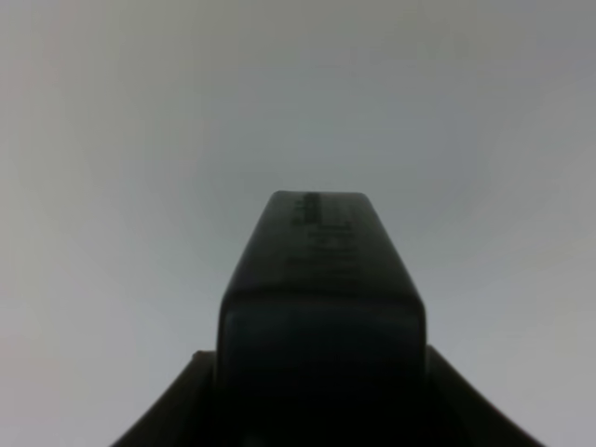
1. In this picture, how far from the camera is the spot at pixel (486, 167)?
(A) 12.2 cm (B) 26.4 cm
B
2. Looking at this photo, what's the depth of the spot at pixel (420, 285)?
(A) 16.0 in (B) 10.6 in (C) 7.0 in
B
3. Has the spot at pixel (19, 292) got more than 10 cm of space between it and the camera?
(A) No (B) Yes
B
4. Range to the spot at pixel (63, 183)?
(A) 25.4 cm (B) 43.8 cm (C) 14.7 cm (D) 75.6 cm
A
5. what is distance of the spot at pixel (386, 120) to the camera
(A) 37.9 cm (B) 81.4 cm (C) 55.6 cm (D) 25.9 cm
D
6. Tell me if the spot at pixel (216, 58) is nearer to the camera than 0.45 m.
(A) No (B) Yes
B
